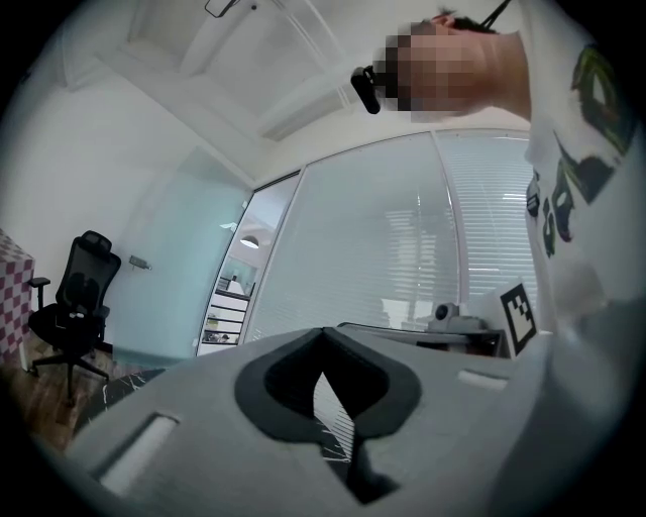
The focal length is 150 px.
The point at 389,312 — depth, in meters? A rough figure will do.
0.55 m.
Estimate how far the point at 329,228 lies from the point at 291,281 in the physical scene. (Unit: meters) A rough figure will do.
0.38 m.
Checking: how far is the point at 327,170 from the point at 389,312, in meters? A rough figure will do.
1.09 m.
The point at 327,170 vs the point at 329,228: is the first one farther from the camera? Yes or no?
Yes.
